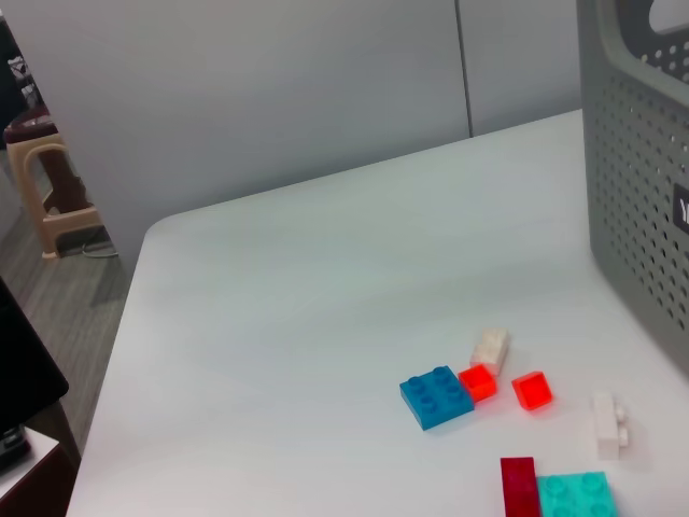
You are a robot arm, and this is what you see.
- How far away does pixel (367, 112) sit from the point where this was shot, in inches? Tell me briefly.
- From the lens, pixel (367, 112) is about 26.0 in away.
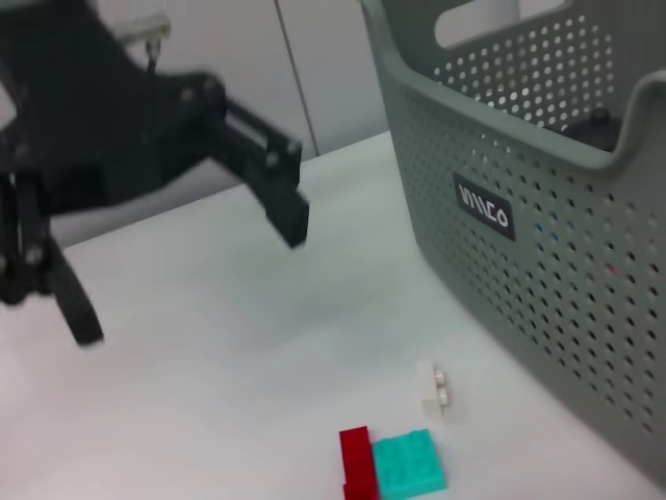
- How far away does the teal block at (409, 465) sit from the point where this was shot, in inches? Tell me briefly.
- From the lens, the teal block at (409, 465) is about 12.4 in away.
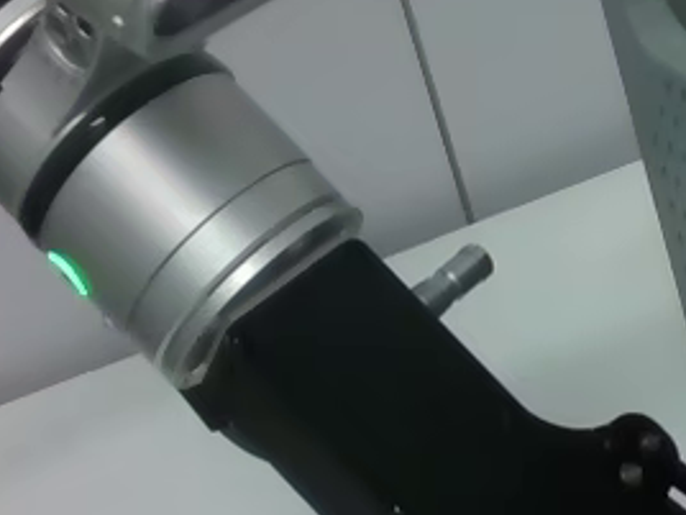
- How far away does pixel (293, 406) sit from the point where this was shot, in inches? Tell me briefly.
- From the lens, pixel (293, 406) is about 12.6 in away.
